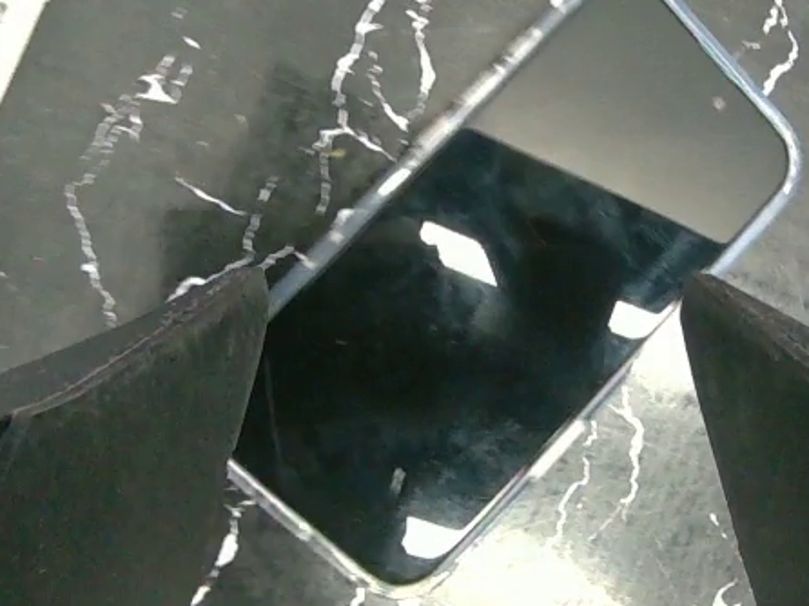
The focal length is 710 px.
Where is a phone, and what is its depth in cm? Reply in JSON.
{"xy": [448, 336], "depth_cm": 16.5}
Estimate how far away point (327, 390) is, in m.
0.161
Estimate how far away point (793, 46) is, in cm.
18.9
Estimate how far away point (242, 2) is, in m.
0.163
